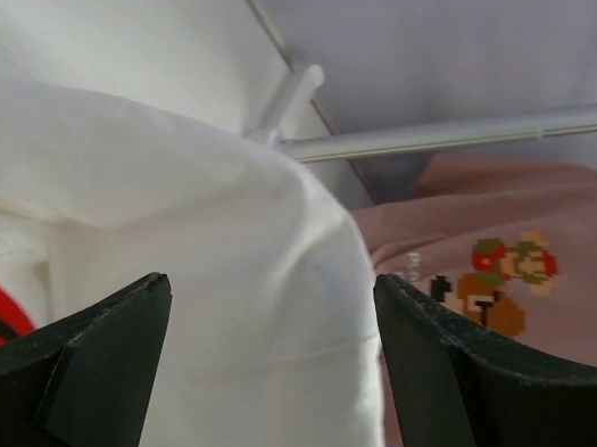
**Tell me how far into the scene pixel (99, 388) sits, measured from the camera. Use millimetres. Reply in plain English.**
Pixel (99, 388) appears at a camera distance of 93 mm.

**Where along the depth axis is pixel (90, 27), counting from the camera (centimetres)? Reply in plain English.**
Along the camera's viewing axis, pixel (90, 27) is 27.5 cm out.

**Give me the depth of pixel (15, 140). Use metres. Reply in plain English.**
Pixel (15, 140) lies at roughly 0.150 m from the camera.

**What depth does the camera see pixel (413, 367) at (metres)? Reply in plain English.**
In camera coordinates, pixel (413, 367) has a depth of 0.106 m.

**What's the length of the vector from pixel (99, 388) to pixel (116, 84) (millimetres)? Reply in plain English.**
Pixel (116, 84) lies at a distance from pixel (99, 388) of about 247 mm.

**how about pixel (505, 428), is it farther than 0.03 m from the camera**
yes

